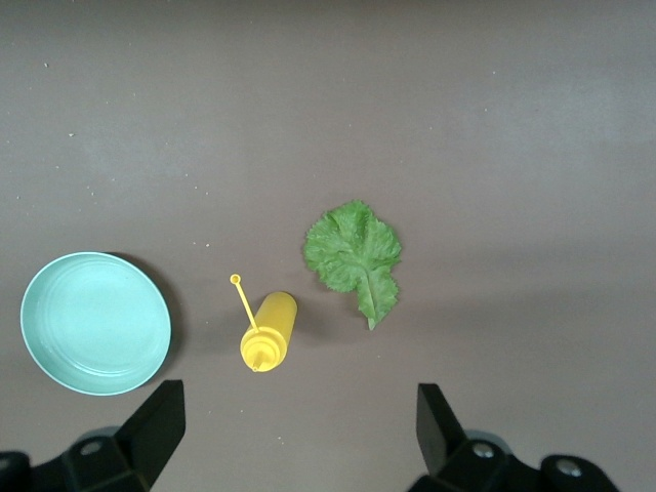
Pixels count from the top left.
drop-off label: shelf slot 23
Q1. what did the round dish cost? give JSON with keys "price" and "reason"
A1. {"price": null, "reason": "can't tell the price from a photo"}

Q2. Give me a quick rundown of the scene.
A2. A turquoise plate, a yellow squeeze bottle with its cap strap sticking out, and a green leaf are spread out on a plain grey-brown surface. Two black gripper fingers poke in from the bottom edge. The top half of the surface is mostly empty apart from small specks or droplets.

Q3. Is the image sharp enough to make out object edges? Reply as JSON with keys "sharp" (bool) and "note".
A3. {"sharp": true, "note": "object outlines are clear"}

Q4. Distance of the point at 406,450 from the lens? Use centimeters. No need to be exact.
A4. 58 cm

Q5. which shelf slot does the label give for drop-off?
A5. The label says slot 23.

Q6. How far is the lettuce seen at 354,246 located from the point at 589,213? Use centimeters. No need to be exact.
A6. 32 cm

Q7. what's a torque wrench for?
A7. It tightens a bolt or nut to a set torque so it isn't over- or under-tightened.

